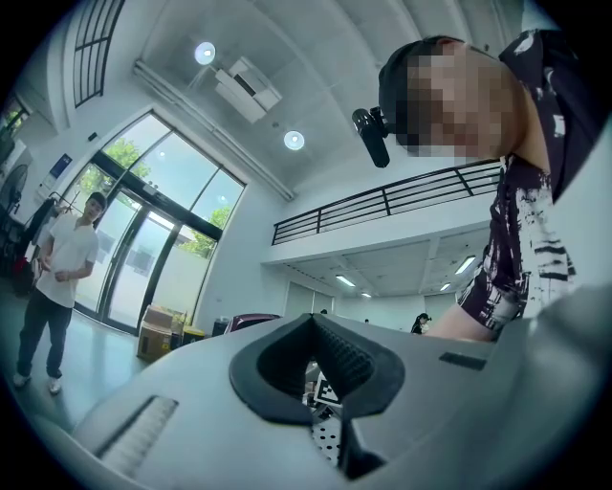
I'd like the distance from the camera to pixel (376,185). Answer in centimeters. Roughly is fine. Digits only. 293
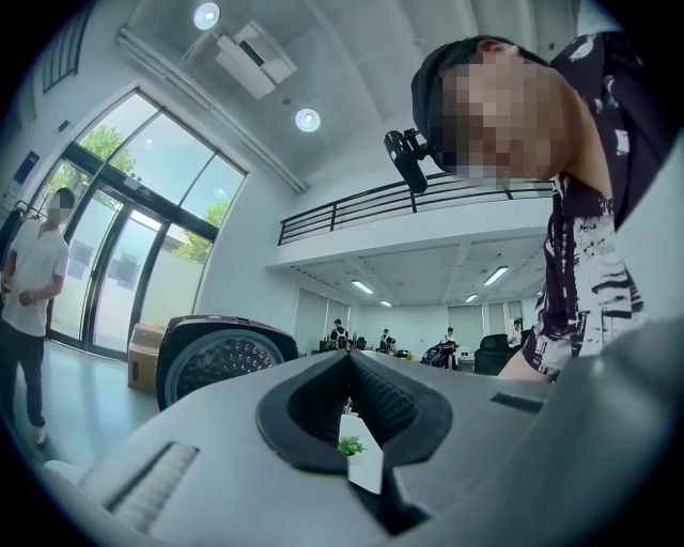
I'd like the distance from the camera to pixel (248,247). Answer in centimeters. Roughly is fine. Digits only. 318
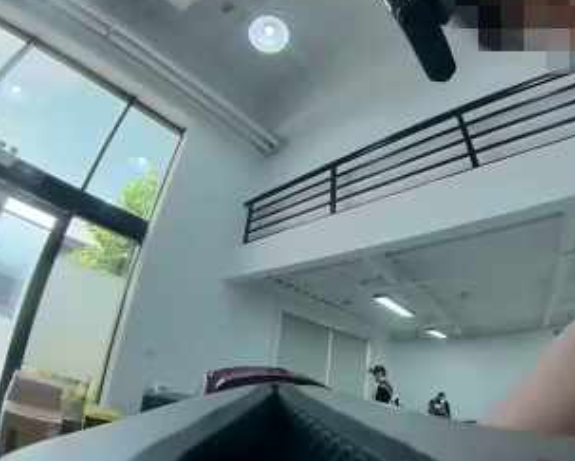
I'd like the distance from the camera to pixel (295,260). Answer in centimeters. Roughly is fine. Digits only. 314
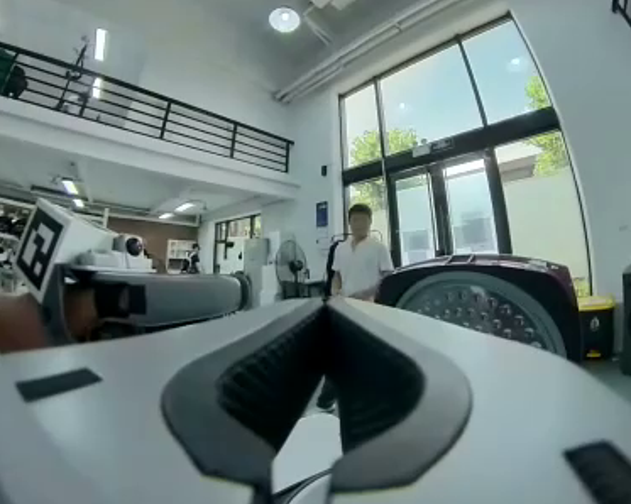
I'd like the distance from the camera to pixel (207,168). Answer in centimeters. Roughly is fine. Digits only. 393
